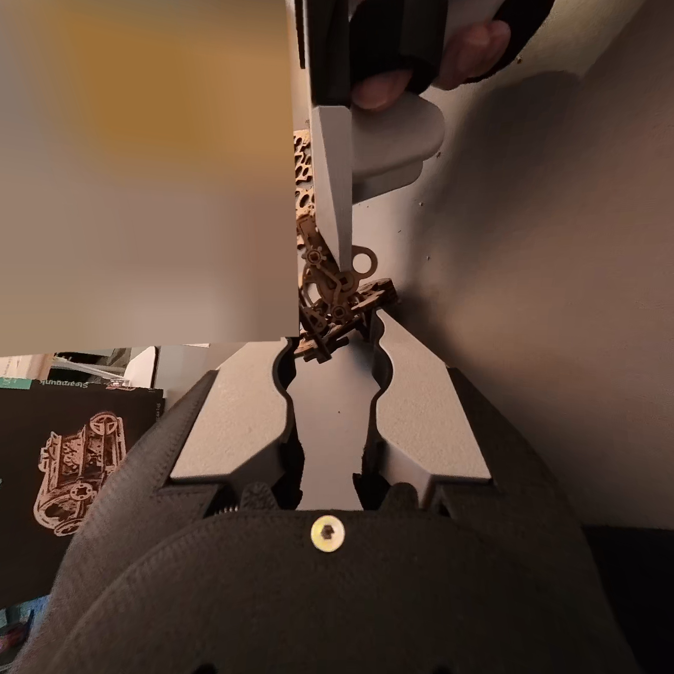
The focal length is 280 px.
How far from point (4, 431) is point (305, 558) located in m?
0.390

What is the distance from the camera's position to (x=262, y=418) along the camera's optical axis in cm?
7.6

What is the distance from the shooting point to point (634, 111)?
11.5 centimetres

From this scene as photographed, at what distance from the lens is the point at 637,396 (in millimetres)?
98

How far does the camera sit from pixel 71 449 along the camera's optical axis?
303 mm

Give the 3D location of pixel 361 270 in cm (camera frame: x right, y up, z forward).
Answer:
(1.7, 4.6, 19.7)

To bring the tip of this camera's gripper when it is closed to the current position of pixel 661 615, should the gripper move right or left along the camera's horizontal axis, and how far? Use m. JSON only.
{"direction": "right", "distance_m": 0.087}

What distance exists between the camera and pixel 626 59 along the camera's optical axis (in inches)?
4.75

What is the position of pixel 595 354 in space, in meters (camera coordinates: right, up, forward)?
(0.098, -0.007, 0.107)

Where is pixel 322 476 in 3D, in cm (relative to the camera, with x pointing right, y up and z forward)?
(-0.9, -8.9, 18.1)

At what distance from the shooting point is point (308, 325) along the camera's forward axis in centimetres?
14.0

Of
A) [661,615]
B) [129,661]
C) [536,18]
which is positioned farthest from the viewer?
[536,18]

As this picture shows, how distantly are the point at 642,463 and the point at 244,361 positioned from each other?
137 millimetres

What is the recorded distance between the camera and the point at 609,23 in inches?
5.03

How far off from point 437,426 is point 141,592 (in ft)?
0.217

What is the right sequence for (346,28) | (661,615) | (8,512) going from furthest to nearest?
(8,512), (346,28), (661,615)

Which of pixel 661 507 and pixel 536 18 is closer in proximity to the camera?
pixel 661 507

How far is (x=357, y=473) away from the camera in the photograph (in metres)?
0.164

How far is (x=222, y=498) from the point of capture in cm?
6.2

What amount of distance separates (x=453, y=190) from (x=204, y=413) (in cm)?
17.0

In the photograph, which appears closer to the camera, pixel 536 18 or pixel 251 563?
pixel 251 563

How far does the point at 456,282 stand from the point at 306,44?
0.119 meters

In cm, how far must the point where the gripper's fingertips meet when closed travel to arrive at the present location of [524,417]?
9.9

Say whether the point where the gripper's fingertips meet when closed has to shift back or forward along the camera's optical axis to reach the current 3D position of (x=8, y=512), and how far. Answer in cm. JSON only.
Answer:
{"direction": "forward", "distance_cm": 10.5}

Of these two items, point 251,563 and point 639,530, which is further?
point 639,530

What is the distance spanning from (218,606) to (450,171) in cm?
20.4

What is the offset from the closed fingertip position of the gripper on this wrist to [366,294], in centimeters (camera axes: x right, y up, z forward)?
(1.7, 0.8, 0.0)
